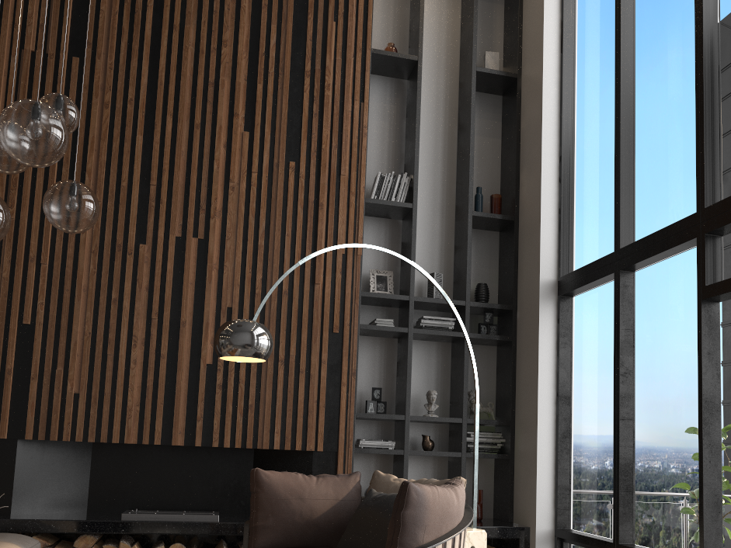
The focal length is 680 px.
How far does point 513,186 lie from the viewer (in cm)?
637

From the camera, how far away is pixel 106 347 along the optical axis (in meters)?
5.07

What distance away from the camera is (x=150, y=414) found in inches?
197

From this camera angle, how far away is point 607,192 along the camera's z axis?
5355mm

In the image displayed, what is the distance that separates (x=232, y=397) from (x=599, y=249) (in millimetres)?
3062

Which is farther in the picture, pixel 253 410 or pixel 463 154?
pixel 463 154

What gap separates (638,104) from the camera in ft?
16.8

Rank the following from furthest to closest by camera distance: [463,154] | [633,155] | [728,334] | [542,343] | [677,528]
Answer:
[728,334] → [463,154] → [542,343] → [633,155] → [677,528]

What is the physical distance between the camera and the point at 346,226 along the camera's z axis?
18.8 ft

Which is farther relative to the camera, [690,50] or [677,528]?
[690,50]

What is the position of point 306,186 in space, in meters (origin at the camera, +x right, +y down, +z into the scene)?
(-0.48, -0.70, 5.72)

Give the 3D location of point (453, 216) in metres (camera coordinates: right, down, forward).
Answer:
(0.82, -0.52, 6.49)

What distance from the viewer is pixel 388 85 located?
6.65 metres

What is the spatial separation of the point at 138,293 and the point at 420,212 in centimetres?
264

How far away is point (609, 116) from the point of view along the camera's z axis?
548 centimetres

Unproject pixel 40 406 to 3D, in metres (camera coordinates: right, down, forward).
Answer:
(-2.36, 0.96, 4.87)

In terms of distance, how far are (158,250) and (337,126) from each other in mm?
1792

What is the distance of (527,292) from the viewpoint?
5.87 m

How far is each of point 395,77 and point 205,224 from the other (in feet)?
7.94

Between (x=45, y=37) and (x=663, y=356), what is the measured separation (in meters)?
5.09

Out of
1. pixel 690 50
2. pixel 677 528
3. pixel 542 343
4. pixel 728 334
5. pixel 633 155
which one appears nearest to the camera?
pixel 677 528

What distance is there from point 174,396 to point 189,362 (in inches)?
11.2

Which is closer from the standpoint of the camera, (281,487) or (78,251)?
(281,487)
